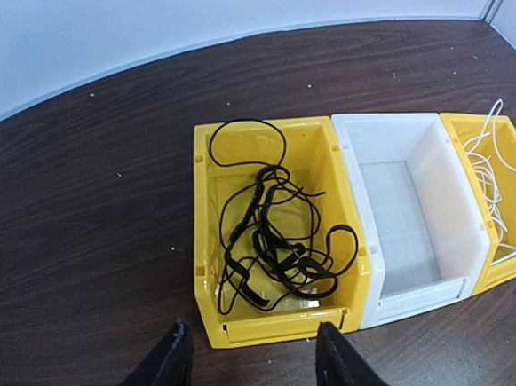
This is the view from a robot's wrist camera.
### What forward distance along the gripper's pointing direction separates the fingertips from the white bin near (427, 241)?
Approximately 16.5 centimeters

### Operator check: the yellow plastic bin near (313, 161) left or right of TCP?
Right

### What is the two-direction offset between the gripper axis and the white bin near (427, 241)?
Right 18.5 centimeters, down 8.5 centimeters

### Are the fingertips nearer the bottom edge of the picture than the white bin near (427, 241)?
Yes

